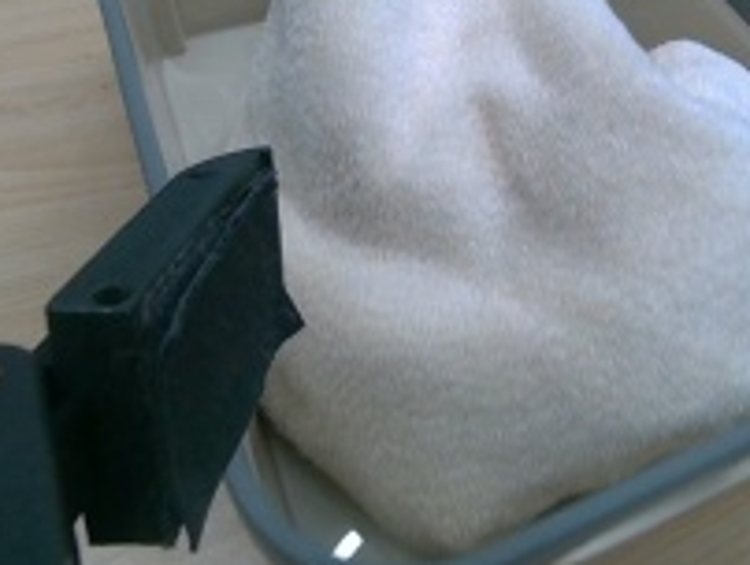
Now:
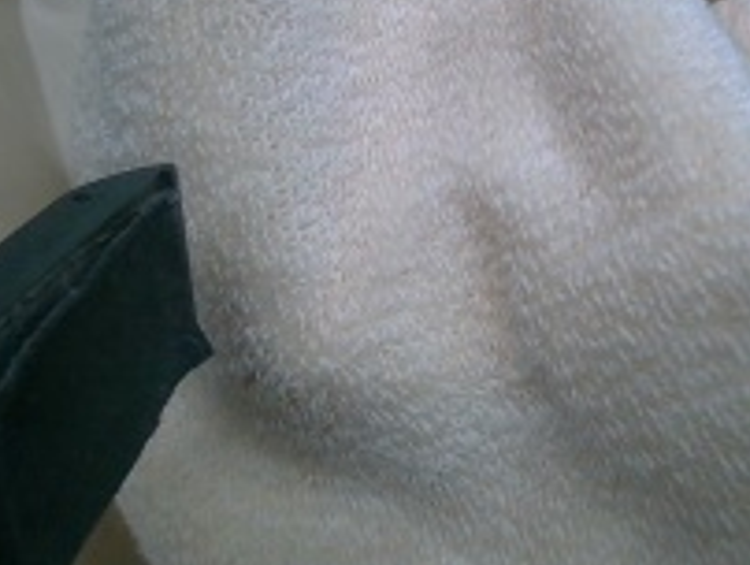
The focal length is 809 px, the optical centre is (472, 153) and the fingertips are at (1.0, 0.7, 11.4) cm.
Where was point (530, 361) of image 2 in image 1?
[512, 173]
